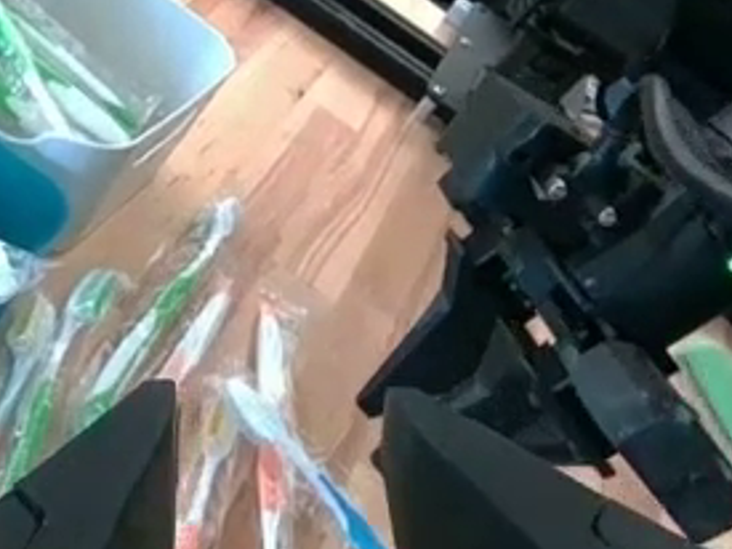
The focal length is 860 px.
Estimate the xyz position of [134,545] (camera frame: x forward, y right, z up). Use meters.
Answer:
(0.073, -0.020, -0.024)

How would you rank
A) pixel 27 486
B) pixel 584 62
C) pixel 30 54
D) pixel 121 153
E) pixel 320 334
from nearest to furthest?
pixel 27 486
pixel 121 153
pixel 30 54
pixel 320 334
pixel 584 62

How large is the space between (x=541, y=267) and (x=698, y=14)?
1.87 meters

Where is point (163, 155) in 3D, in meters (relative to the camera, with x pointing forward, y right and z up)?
(0.439, -0.105, 0.062)

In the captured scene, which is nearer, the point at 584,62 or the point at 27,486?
the point at 27,486

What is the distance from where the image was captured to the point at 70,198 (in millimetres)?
357

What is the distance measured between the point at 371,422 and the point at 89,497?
377 mm

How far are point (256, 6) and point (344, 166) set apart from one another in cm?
16.6

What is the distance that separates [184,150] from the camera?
1.631 feet

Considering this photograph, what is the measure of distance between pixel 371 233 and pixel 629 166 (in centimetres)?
26.7

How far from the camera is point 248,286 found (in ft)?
1.49

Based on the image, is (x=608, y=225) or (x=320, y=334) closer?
(x=608, y=225)

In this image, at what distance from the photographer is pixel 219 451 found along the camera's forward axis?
0.38 meters

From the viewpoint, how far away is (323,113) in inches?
23.83

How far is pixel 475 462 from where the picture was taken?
0.09m

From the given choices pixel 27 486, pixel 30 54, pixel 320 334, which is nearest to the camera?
pixel 27 486

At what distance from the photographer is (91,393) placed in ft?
1.16

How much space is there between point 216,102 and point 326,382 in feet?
0.68

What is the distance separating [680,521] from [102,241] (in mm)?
282

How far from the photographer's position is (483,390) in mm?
303

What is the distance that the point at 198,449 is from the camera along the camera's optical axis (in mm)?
370

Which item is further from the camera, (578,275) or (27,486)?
(578,275)

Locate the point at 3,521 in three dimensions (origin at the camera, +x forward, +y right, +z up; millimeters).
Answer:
(65, -29, -20)
